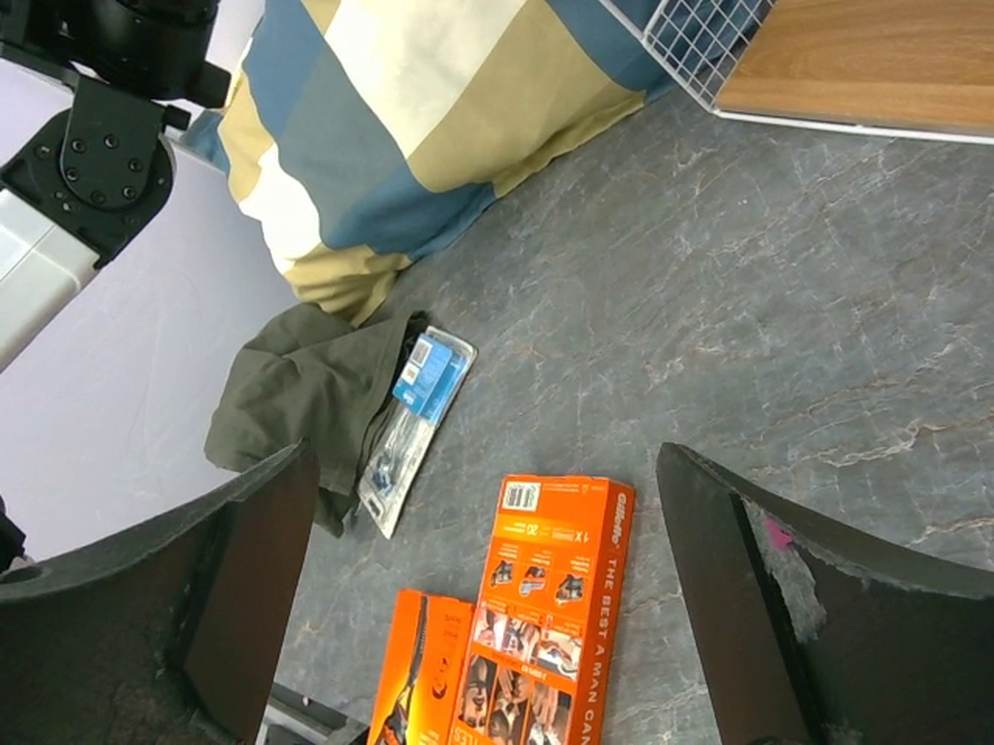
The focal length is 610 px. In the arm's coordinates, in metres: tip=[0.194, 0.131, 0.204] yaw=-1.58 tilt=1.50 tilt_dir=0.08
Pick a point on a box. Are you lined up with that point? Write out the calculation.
Box: pixel (533, 686)
Where the gripper would land if it went straight down: (858, 583)
Gap right in the image ≈ -0.175 m
Gap up in the image ≈ -0.024 m
Image right, in the arm's axes = (cos(yaw), sin(yaw)) = (cos(-1.58), sin(-1.58)) = (-0.009, -1.000)
Image up, in the arm's axes = (-sin(yaw), cos(yaw)) = (1.000, -0.009)
Move = gap right · image right + gap up · image up = -0.175 · (-0.009, -1.000) + (-0.024) · (1.000, -0.009) = (-0.022, 0.175) m
Goal = tip + move = (0.194, 0.131) + (-0.022, 0.175) = (0.172, 0.306) m
Length of the move = √((-0.022)² + 0.175²) = 0.176 m
Lined up (within 0.02 m)? 0.176 ≥ 0.02, so no
